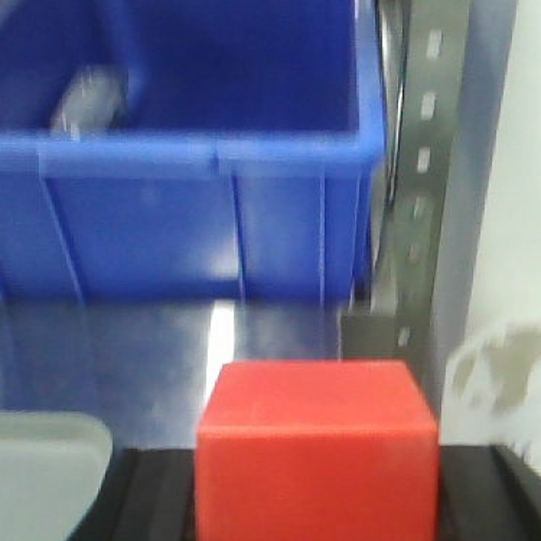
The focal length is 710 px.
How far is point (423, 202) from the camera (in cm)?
64.7
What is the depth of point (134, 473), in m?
0.106
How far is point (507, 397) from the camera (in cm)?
83.9
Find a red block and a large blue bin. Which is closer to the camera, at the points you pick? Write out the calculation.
Red block: pixel (318, 462), depth ≈ 9.8 cm
Large blue bin: pixel (228, 189), depth ≈ 50.2 cm
Comparison: 9.8 < 50.2
Closer to the camera: red block
